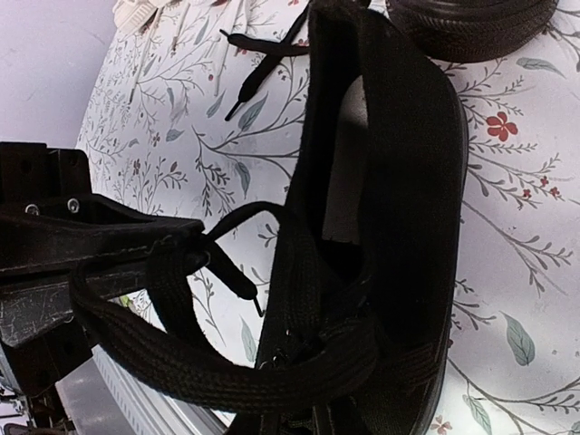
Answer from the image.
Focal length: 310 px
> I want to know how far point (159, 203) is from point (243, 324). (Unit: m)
About 0.145 meters
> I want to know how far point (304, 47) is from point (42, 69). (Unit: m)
About 0.623 meters
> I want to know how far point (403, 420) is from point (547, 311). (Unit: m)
About 0.075 meters
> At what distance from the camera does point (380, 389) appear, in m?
About 0.089 meters
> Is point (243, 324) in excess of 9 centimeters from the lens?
Yes
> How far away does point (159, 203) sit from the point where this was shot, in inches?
About 10.5 inches
